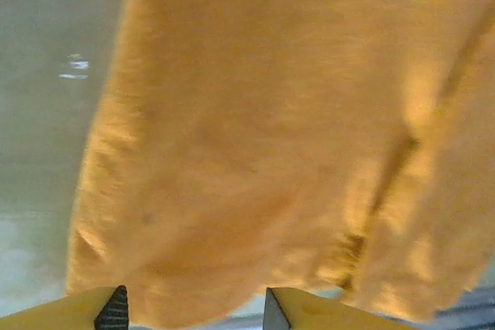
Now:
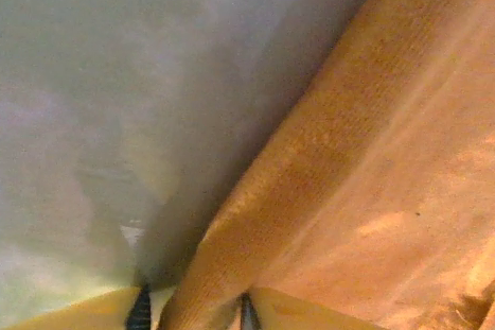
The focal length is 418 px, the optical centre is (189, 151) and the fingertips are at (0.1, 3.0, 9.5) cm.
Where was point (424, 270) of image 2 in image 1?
[292, 220]
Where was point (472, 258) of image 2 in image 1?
[338, 203]
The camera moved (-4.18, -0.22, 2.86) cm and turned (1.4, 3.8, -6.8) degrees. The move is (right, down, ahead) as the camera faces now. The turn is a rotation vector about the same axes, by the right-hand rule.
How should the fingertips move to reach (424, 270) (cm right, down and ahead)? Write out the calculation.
Same point in image 1: (292, 220)
Lens distortion: small
Without the rotation = (292, 220) rotated by (-1.4, -3.8, 6.8) degrees = (254, 240)
Parallax in x = 254 - 424 = -170 px
Pixels from centre = 254 - 189 = 65 px
Depth = (focal length * move right - pixels from centre * move ahead) / parallax = (418 * (-4.18) - 65 * 2.86) / (-170) = (-1747.24 - 185.9) / (-170) = -1933.14 / (-170) = 11.4 cm
Right of the camera = (x - centre x) * depth / focal length = (424 - 189) * 11.4 / 418 = 6.4 cm
Down from the camera = (y - centre y) * depth / focal length = (270 - 151) * 11.4 / 418 = 3.2 cm
From the fingertips = (right, down, depth) - fingertips = (6.4, 3.2, 11.4) - (0.1, 3.0, 9.5) = (6.3, 0.2, 1.9) cm
Would the fingertips close on that exact spot? no
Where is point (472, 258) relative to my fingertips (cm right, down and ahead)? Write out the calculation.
Same point in image 1: (338, 203)
Lens distortion: small
Without the rotation = (338, 203) rotated by (-1.4, -3.8, 6.8) degrees = (300, 228)
Parallax in x = 300 - 472 = -172 px
Pixels from centre = 300 - 189 = 111 px
Depth = (focal length * move right - pixels from centre * move ahead) / parallax = (418 * (-4.18) - 111 * 2.86) / (-172) = (-1747.24 - 317.46) / (-172) = -2064.7 / (-172) = 12.0 cm
Right of the camera = (x - centre x) * depth / focal length = (472 - 189) * 12.0 / 418 = 8.1 cm
Down from the camera = (y - centre y) * depth / focal length = (258 - 151) * 12.0 / 418 = 3.1 cm
From the fingertips = (right, down, depth) - fingertips = (8.1, 3.1, 12.0) - (0.1, 3.0, 9.5) = (8.0, 0.1, 2.5) cm
Would the fingertips close on that exact spot? no
